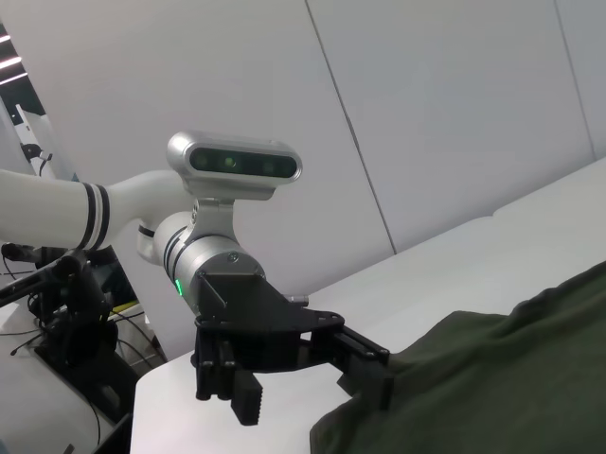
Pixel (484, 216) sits 95.7 cm from the camera.
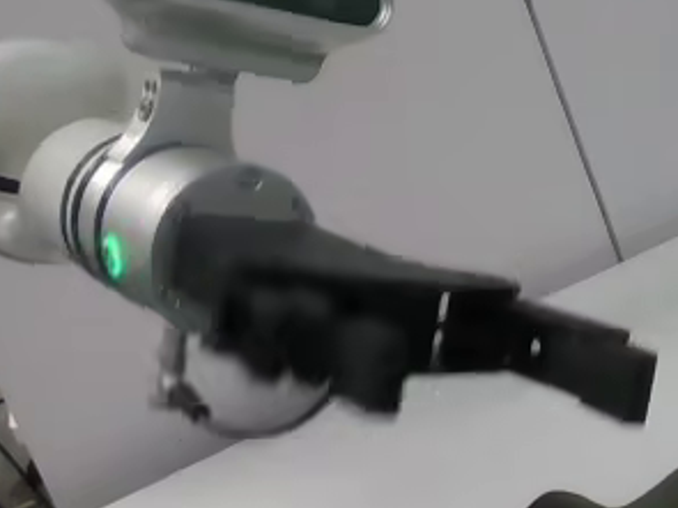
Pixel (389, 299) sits 43.1 cm from the camera.
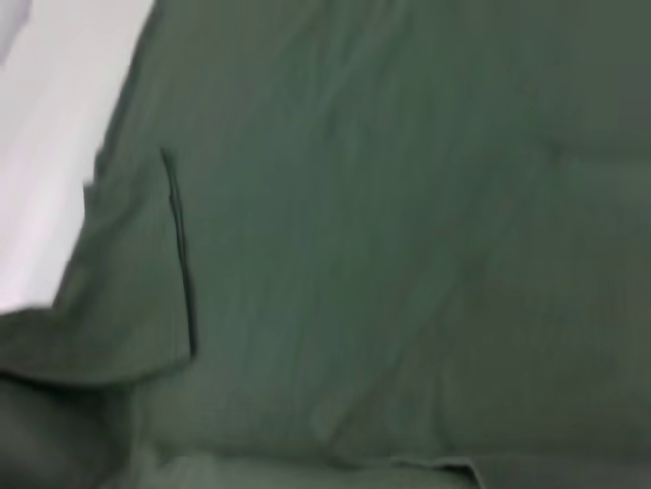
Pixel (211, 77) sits 49.2 cm from the camera.
